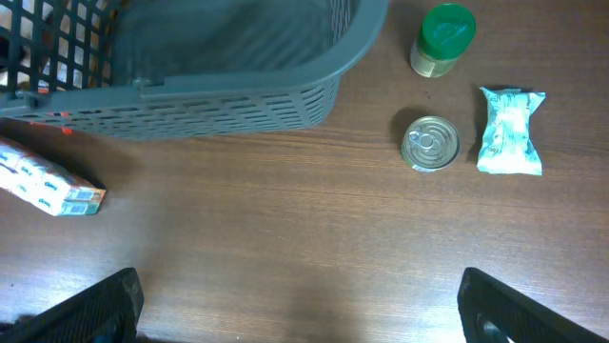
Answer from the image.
To grab the green-lidded jar, do I steer left or right? Answer in JSON. -> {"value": "right"}
How far vertically does the green-lidded jar sit from the gripper's forward line, in the gripper's own frame (centimeters)? Answer in JSON. Count down as positive. -> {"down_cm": -6.2}
can u tell if the white-green packet is left or right of gripper
Answer in JSON. -> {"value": "right"}
sideways move needed to align with the tin can (centimeters)? Answer in JSON. Use signs: + is right. -> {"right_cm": 17.9}
What is the depth gap between the gripper fingertips and the tin can, along the approach direction only (centimeters)? Answer in JSON. -> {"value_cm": 33.6}
What advance is still needed to bring the fingertips level with the white-green packet (centimeters)? Answer in JSON. -> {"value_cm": 33.2}
How far off is the green-lidded jar from whoever took this picture (centimeters)? Answer in JSON. -> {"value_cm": 39.1}
